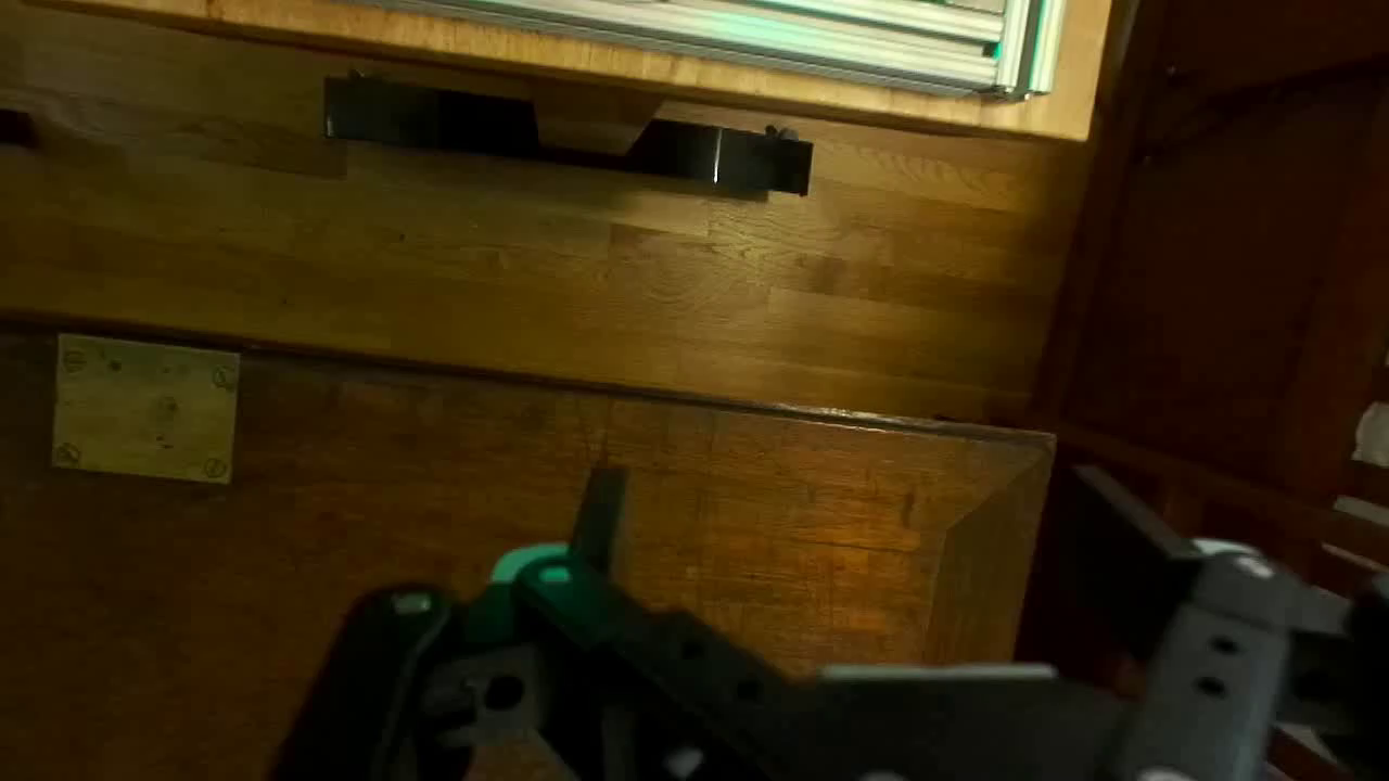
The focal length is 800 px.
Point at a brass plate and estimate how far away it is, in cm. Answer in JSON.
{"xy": [145, 411], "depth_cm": 38.6}
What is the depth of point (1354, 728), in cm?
11.3
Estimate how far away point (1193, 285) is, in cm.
107.6
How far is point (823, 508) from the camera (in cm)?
45.7
